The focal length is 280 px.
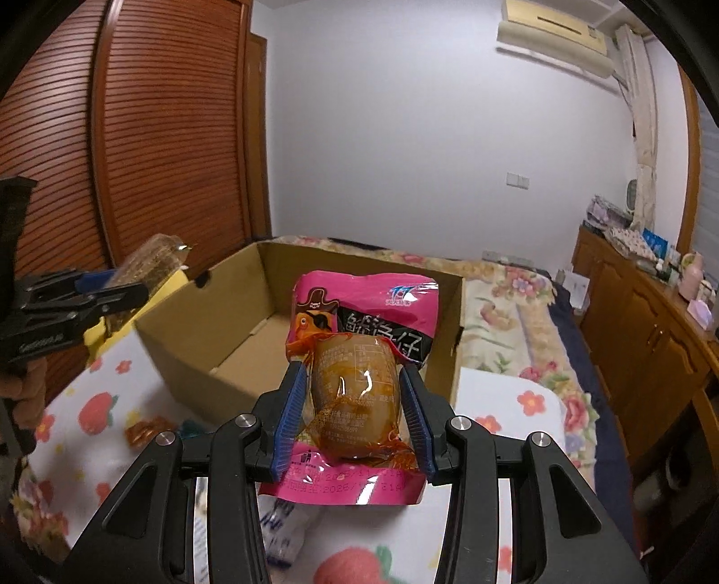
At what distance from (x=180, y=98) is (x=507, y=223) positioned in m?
2.046

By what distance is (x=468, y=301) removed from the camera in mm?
997

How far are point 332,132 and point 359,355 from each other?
2096mm

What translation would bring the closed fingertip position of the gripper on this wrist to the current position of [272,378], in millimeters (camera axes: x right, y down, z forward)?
(-101, 66, 199)

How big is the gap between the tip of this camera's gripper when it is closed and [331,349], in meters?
0.028

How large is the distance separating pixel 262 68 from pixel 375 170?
1.286m

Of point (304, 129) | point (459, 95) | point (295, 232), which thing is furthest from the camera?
point (295, 232)

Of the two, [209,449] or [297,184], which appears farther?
[297,184]

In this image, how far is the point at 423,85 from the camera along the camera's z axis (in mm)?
1420

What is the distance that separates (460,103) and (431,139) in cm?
35.2

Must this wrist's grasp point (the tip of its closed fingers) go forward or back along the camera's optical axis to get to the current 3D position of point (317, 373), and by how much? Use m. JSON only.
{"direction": "back", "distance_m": 0.026}

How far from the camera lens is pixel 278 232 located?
7.783 ft

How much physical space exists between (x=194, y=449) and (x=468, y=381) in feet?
1.106

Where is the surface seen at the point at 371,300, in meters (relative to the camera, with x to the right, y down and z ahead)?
(0.009, 0.001, 0.123)

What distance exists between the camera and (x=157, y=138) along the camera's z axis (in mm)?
637

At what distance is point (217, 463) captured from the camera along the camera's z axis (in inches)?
2.10

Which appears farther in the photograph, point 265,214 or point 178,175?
point 265,214

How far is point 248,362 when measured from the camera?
0.351 metres

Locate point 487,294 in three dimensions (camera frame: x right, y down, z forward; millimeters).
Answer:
(555, -10, 1043)

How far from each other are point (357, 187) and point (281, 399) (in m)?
2.061

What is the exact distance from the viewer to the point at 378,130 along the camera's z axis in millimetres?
1688

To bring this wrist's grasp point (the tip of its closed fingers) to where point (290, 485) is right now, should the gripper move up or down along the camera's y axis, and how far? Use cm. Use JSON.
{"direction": "down", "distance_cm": 2.6}

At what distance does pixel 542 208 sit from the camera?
1.568 m

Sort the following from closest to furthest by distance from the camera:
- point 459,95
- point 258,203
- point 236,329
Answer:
point 236,329
point 459,95
point 258,203

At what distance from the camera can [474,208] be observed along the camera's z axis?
1759 mm

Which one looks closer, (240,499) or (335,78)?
(240,499)

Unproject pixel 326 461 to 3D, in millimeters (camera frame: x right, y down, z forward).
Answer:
(-9, 58, 85)
